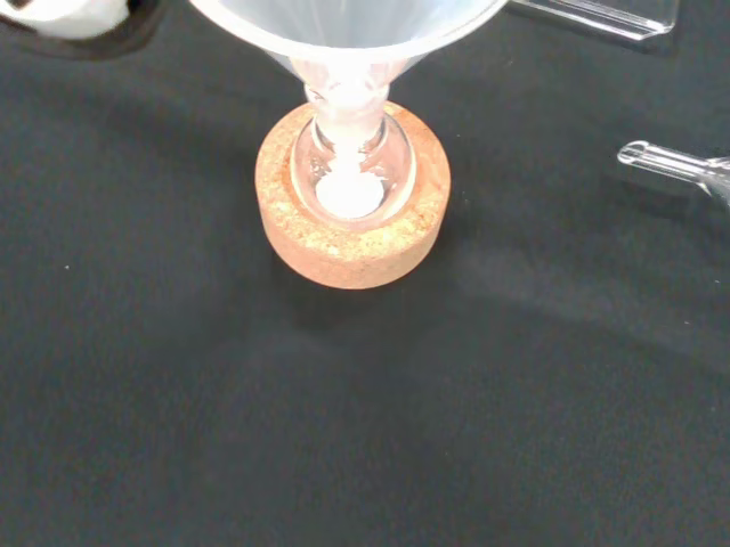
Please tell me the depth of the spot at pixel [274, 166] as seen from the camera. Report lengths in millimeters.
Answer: 279 mm.
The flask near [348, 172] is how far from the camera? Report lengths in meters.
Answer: 0.266 m.
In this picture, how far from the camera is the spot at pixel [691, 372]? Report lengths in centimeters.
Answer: 28.7 cm.
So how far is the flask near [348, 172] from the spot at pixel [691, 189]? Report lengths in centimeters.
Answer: 16.7 cm.
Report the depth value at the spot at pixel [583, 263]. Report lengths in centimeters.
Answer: 30.4 cm.
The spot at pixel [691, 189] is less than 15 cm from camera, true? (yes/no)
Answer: No.
